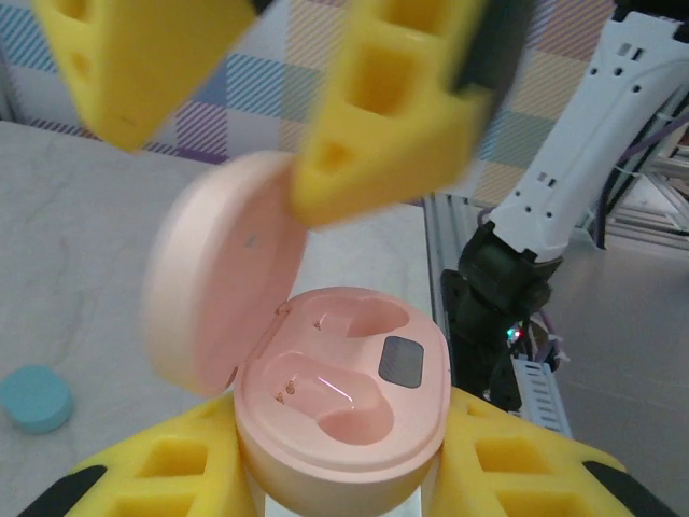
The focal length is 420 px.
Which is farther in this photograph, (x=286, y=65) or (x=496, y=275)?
(x=286, y=65)

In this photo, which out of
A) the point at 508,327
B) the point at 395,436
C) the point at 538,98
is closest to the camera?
the point at 395,436

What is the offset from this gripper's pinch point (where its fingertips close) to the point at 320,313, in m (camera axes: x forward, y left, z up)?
(0.003, 0.005, 0.023)

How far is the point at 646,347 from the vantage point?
53.5cm

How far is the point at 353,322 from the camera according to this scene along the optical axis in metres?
0.097

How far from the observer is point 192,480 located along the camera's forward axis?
6.4 cm

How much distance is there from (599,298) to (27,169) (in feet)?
2.739

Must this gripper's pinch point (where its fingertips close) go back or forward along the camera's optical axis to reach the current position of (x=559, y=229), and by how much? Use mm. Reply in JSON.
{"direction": "forward", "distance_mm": 273}

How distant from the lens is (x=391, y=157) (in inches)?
2.77

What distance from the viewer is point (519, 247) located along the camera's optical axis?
382mm

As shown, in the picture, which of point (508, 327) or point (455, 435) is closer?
point (455, 435)

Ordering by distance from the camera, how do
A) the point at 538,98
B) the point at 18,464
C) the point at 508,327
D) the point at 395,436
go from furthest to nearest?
the point at 538,98 > the point at 508,327 > the point at 18,464 > the point at 395,436

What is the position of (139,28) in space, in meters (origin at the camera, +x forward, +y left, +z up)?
(0.090, 0.043, 0.050)

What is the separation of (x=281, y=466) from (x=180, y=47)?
0.317 ft

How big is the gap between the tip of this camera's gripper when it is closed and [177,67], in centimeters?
9.3

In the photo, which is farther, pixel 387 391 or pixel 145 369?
pixel 145 369

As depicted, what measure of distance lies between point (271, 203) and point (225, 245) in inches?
0.76

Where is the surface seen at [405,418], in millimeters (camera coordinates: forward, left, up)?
(70, -11, -26)

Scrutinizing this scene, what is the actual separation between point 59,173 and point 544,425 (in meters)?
0.702

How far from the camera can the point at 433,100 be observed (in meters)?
0.066

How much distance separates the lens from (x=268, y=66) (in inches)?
25.43

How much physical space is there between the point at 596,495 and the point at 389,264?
51.8 centimetres

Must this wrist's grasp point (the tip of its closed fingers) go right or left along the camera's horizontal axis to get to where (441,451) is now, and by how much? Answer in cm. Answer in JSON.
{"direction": "right", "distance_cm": 1.7}

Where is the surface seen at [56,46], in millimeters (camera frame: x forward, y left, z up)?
(89, 60, 45)

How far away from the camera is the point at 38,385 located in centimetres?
34.6

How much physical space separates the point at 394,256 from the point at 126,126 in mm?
513

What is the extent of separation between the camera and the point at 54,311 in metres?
0.430
